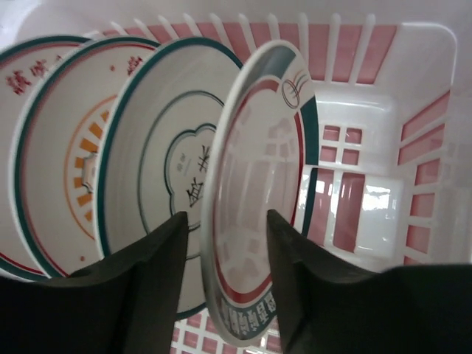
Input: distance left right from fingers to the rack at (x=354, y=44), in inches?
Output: right by 3.4 inches
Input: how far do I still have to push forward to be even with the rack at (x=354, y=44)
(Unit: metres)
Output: 0.117 metres
